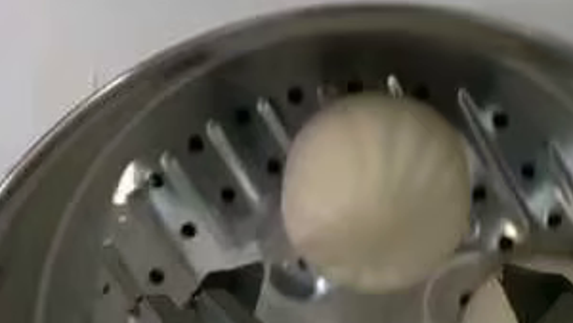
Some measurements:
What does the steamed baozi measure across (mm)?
72 millimetres

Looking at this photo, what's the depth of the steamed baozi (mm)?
220 millimetres

